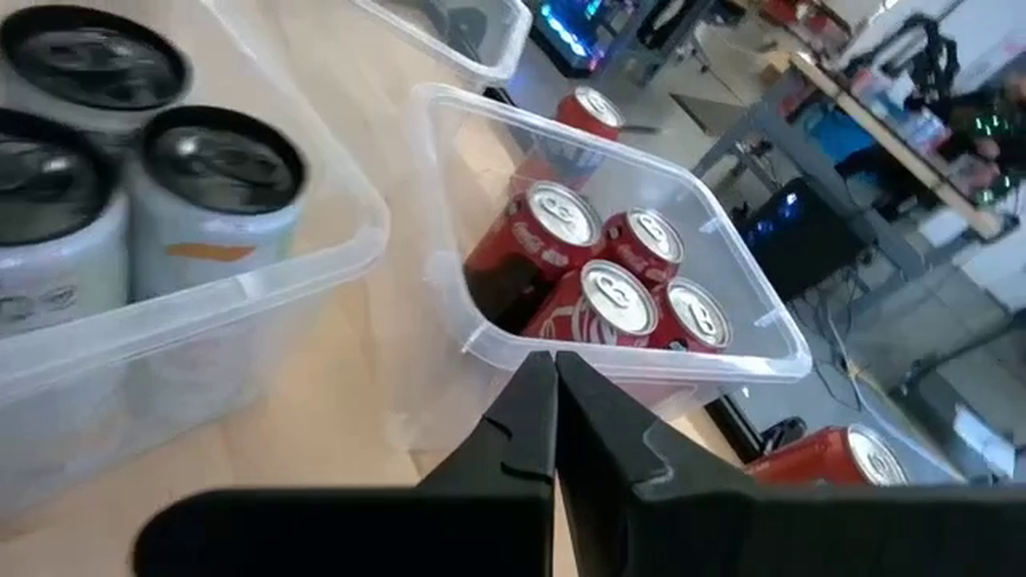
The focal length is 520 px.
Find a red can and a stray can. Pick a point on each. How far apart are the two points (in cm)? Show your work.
Red can: pixel (539, 242), depth ≈ 32.1 cm
Stray can: pixel (839, 457), depth ≈ 34.5 cm
Gap across the image ≈ 24.6 cm
Depth gap = 34.5 - 32.1 = 2.4 cm
Straight-line distance = √(gap across the image² + depth gap²) = √(24.6² + 2.4²) = 24.7 cm
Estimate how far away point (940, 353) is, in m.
2.87
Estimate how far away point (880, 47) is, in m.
2.72
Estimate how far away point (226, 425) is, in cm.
27.7
